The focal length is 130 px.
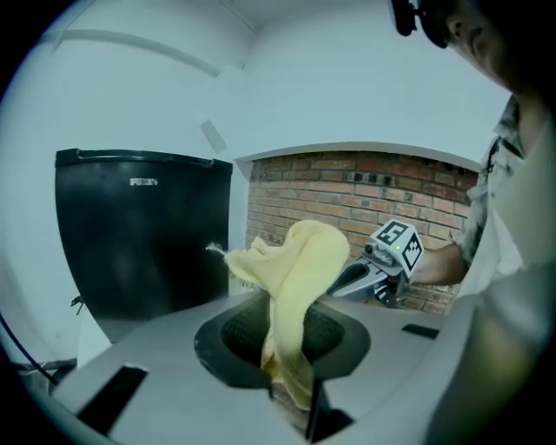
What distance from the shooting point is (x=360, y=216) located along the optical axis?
55.6 cm

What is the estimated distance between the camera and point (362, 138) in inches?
15.58

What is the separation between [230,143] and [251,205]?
460 mm

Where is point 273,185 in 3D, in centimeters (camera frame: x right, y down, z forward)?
(-2.8, -24.8, 83.5)

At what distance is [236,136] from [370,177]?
84.2cm

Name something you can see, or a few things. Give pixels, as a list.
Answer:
- cloth (295, 278)
- fridge (139, 234)

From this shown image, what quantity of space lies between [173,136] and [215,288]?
2.980 feet

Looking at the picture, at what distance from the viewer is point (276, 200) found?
0.831m

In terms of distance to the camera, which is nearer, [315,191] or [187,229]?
[187,229]

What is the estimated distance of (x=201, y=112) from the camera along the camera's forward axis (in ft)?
2.197

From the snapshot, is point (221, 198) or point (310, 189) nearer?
point (221, 198)

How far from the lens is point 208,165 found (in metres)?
0.279

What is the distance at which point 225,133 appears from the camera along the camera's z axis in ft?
2.375

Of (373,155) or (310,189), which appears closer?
(373,155)

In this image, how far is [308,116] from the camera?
0.498 meters

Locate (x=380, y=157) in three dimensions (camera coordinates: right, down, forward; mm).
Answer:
(470, -299, 469)

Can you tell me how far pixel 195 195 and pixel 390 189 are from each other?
72.0 cm

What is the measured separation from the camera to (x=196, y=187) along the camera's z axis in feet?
0.889
